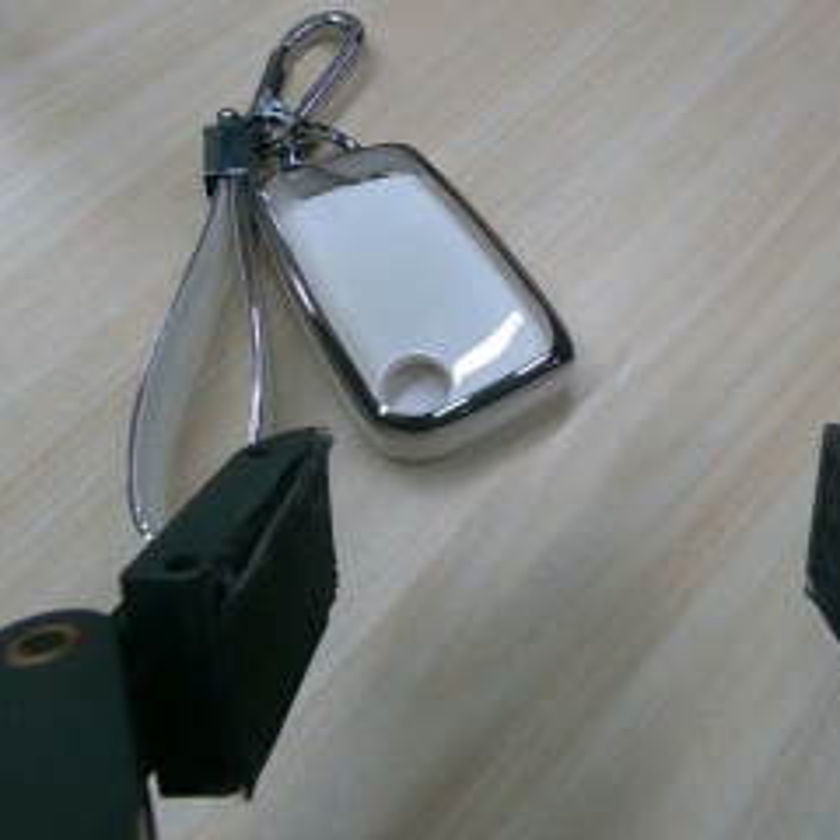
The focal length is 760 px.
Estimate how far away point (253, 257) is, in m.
0.149
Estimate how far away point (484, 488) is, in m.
0.141
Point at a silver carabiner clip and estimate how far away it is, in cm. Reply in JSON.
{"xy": [274, 131], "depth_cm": 16.4}
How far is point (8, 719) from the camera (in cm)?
5.5
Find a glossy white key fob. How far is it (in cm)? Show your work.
Position in the image: (435, 323)
Edge pixels: (315, 341), (496, 235)
Apparent size = sqrt((496 - 315)^2 + (341 - 235)^2) = 210 px
Real size: about 4.1 cm
Depth = focal length * real size / apparent size = 760 * 4.1 / 210 = 14.8 cm
